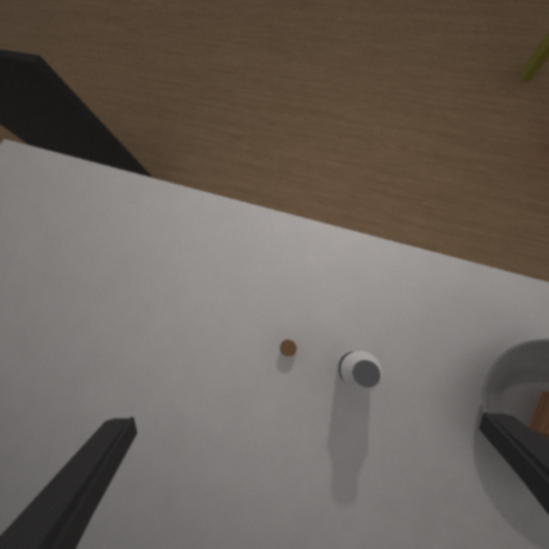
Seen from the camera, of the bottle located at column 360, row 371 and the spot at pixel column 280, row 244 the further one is the spot at pixel column 280, row 244.
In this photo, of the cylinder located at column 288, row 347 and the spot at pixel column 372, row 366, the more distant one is the cylinder located at column 288, row 347.
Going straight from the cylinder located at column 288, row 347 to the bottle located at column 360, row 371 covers 5.2 inches.
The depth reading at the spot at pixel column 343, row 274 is 18.1 inches.
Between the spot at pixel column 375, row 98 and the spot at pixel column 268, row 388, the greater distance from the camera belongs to the spot at pixel column 375, row 98.
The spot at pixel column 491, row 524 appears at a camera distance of 13.4 inches.
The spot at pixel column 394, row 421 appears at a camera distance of 15.3 inches.
